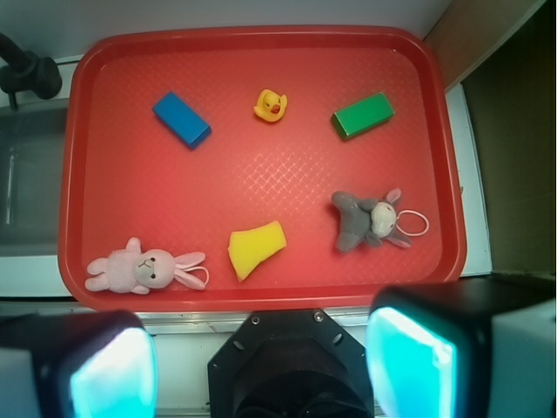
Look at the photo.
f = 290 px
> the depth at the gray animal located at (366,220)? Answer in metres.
0.276
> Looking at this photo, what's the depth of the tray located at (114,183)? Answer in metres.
0.295
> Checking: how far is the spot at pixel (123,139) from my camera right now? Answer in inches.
11.8
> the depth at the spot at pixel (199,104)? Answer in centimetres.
30.3
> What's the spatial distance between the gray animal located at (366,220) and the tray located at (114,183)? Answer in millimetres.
259
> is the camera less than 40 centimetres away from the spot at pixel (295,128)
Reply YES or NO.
YES
